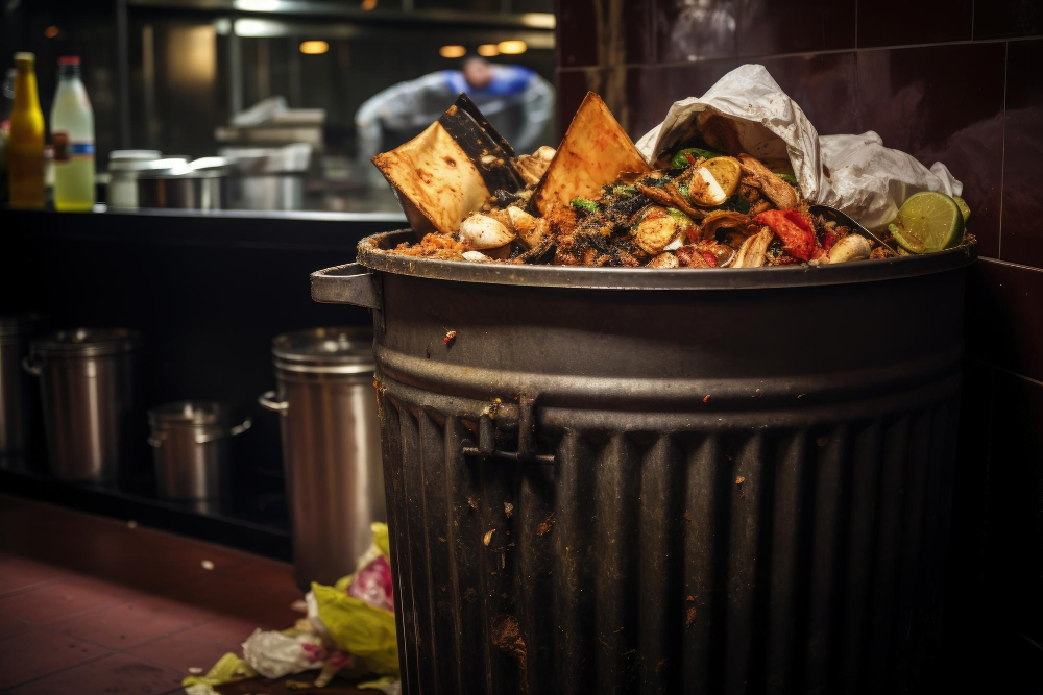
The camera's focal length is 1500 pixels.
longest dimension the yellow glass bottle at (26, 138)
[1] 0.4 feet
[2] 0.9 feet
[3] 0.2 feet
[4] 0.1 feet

2

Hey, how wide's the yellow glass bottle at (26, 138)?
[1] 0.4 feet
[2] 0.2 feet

2

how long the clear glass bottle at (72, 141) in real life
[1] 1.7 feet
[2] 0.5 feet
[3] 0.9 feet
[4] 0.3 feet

3

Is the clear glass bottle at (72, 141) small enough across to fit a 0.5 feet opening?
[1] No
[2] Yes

2

